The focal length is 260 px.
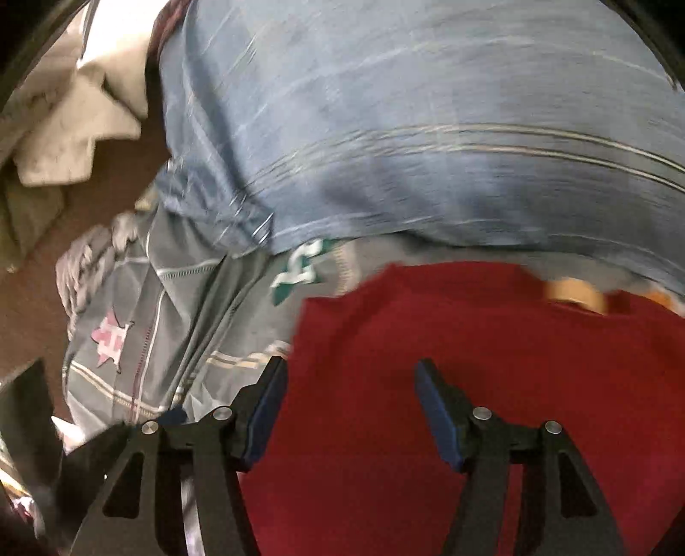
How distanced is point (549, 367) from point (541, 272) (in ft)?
0.374

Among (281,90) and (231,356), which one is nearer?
(281,90)

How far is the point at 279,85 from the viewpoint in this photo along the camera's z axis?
0.651 feet

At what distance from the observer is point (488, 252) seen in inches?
9.88

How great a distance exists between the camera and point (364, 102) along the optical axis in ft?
0.620

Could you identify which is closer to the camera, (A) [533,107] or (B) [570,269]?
(A) [533,107]

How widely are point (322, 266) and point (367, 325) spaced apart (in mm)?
112

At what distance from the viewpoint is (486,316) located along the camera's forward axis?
189mm

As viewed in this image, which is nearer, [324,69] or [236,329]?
[324,69]

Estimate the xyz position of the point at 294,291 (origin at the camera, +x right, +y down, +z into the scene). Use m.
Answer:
(-0.064, 0.005, 0.311)

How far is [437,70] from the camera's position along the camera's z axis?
15.1 centimetres

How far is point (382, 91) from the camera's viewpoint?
7.01 inches

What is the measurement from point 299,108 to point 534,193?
0.755 feet

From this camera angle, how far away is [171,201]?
32.0 centimetres

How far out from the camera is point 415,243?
0.915 ft

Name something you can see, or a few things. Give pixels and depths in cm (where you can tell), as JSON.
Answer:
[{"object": "tan label", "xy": [573, 293]}, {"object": "red garment", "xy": [471, 384], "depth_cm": 16.5}, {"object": "sheet", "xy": [171, 320], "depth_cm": 33.5}, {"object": "blue pillow", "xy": [427, 128], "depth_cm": 18.5}]

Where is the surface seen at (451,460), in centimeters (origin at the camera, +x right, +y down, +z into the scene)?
(3.2, 5.3, 6.4)

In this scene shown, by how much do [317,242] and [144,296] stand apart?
30.3 centimetres
